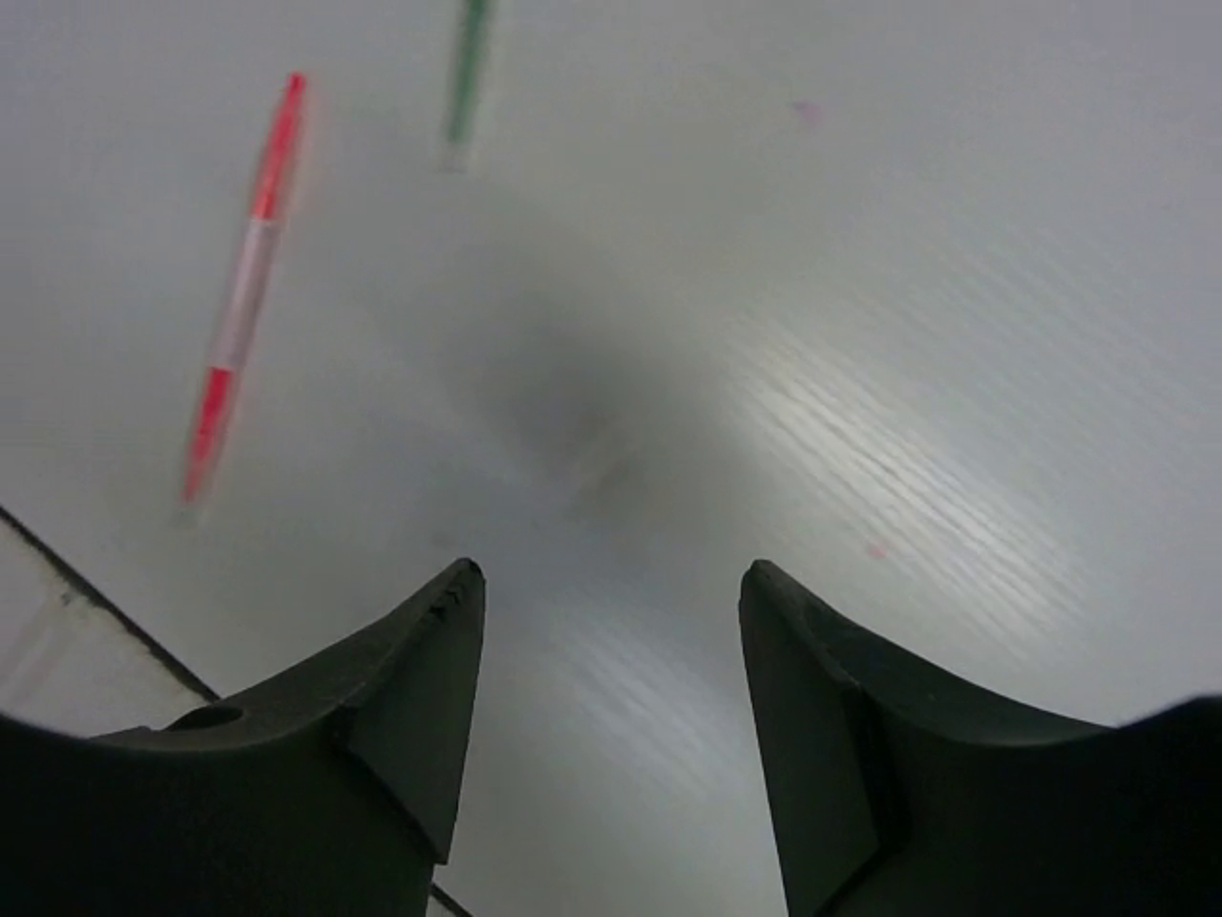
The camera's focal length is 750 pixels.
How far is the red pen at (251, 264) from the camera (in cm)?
23.7
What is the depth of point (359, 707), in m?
0.08
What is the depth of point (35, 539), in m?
0.25
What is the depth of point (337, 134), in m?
0.23
